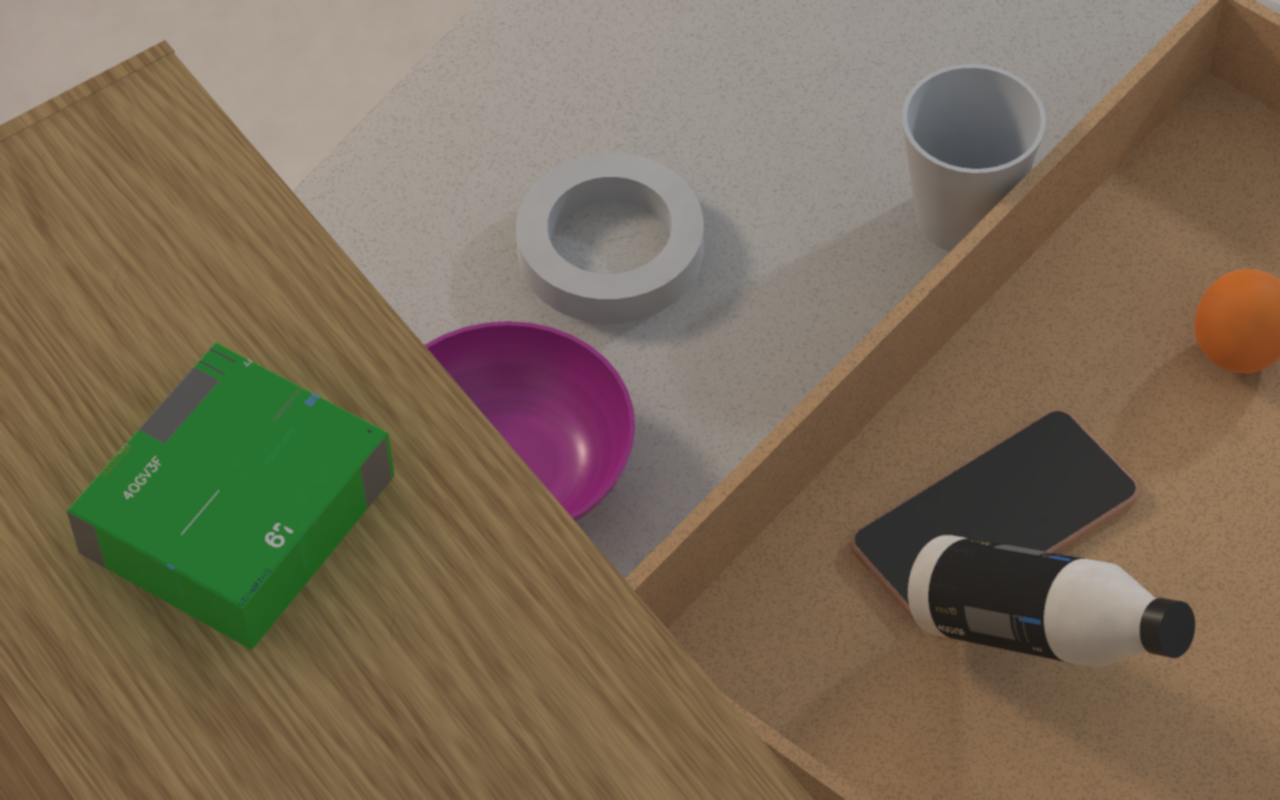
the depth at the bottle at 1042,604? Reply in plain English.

Its depth is about 5.6 feet.

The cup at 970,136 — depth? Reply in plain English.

It's 6.4 feet away.

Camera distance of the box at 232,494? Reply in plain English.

I'd estimate 3.5 feet.

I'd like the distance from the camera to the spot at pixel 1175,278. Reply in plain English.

Estimated at 6.4 feet.

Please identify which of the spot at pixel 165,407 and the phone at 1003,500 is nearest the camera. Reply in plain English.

The nearer one is the spot at pixel 165,407.

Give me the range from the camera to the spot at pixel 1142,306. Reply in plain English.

I'd say 6.3 feet.

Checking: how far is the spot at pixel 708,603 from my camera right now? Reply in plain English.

The camera is 5.9 feet from the spot at pixel 708,603.

